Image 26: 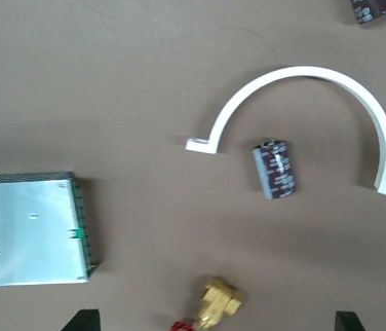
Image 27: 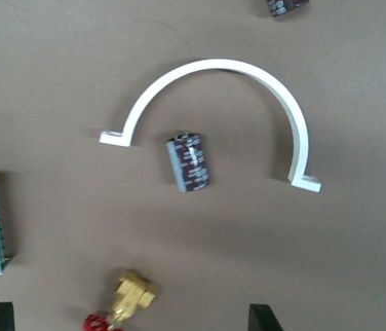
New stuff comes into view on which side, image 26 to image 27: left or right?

right

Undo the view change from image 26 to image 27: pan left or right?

left

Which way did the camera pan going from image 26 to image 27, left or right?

right

